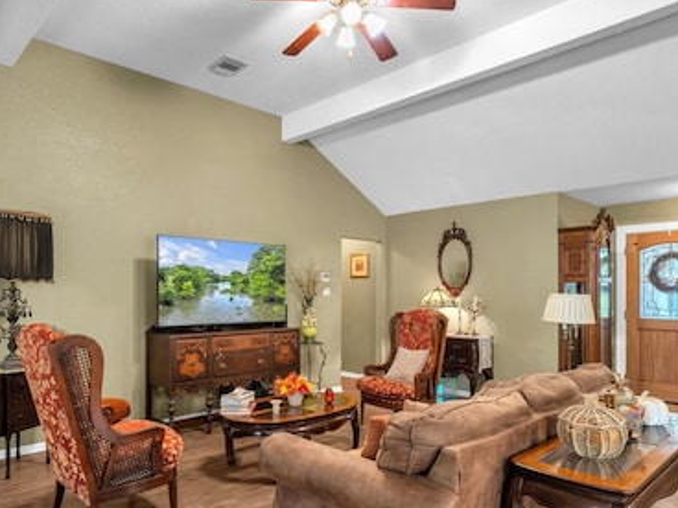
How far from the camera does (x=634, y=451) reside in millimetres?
1928

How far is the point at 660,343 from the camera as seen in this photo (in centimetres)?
611

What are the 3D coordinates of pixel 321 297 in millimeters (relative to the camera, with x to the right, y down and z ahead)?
(-235, 557, 6252)

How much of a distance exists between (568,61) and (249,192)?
10.6ft

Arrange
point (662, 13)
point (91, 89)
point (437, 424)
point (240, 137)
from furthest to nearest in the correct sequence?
point (240, 137)
point (91, 89)
point (662, 13)
point (437, 424)

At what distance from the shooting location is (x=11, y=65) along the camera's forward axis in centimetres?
398

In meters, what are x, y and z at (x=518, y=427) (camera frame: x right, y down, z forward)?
(0.68, 0.67, 1.92)

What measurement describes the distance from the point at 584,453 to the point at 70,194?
4.18 meters

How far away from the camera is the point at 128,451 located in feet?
8.42

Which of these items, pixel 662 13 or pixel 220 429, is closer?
pixel 662 13

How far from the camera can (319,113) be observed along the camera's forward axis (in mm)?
5463

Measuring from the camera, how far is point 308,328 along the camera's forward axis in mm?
5677

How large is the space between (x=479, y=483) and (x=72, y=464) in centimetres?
206

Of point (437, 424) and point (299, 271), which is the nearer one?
point (437, 424)

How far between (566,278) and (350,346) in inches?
133

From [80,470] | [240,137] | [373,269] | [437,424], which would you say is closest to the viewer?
[437,424]

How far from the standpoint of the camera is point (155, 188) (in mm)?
4816

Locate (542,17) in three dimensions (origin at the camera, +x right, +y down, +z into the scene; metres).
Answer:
(1.39, -1.62, 3.73)

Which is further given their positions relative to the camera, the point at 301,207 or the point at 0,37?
the point at 301,207

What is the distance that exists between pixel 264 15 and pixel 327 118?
1694 millimetres

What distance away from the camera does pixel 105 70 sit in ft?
14.9

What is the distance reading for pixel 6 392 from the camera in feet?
11.0

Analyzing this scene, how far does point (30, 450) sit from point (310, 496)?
10.1ft
